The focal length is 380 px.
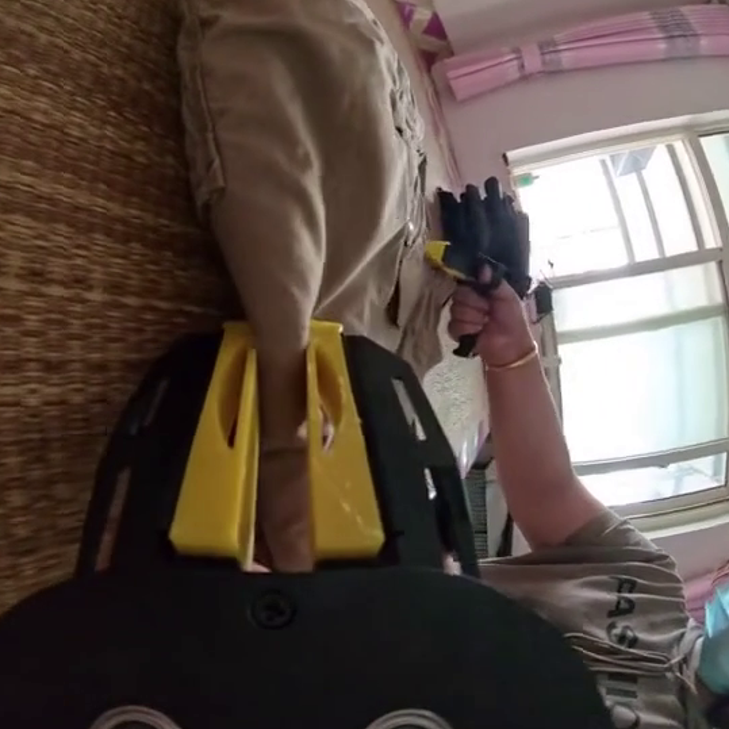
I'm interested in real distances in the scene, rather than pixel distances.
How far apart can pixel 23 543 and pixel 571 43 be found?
3253 mm

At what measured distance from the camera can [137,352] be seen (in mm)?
154

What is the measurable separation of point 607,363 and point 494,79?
2.131 m

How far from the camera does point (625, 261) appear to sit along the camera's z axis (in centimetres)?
237.5

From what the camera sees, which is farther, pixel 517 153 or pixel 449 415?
pixel 517 153

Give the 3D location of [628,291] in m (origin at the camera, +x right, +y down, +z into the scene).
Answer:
(1.870, -0.440, 2.343)

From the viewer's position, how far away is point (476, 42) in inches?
88.24

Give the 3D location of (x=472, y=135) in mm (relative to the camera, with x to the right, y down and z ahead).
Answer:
(857, -1616, 2453)

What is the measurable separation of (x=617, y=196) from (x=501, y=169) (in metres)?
0.928

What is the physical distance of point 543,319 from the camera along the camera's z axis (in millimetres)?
2476

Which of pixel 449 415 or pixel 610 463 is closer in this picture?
pixel 449 415

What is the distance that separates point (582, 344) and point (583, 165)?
50.72 inches

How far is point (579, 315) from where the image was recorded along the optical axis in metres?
2.497

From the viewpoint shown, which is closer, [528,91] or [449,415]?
[449,415]

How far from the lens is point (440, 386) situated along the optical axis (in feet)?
2.726

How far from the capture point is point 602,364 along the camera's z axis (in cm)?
246.1

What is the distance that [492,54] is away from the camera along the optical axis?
2082mm
